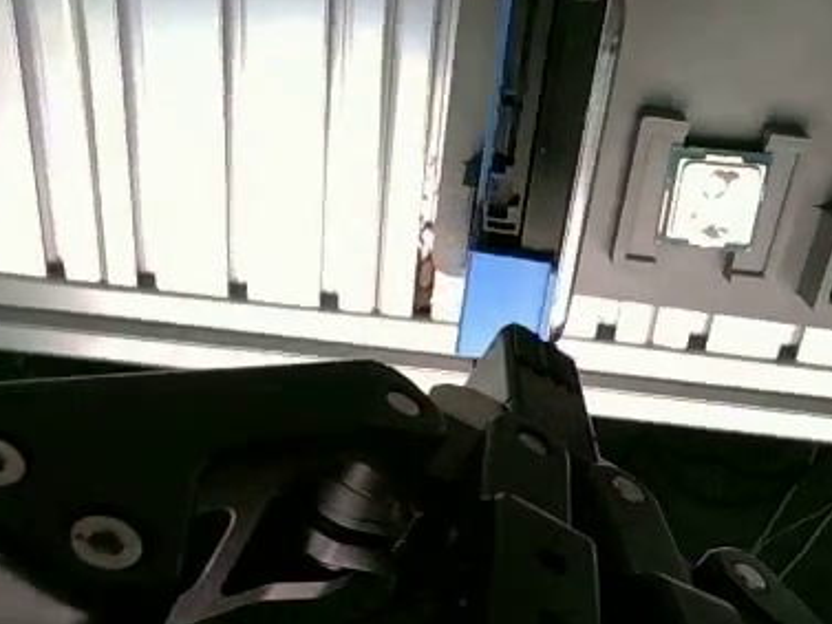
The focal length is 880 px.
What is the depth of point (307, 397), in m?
0.107
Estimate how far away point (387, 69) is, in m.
0.330
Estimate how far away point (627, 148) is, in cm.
32.9
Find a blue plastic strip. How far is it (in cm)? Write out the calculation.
Location: (506, 287)
Edges: (464, 303), (545, 313)
Apparent span = √((545 − 464)² + (313 − 303)²) = 82 px
True span ≈ 1.9 cm
Distance from the camera = focal length × true span ÷ apparent span = 880 × 1.9 ÷ 82 = 20.4 cm
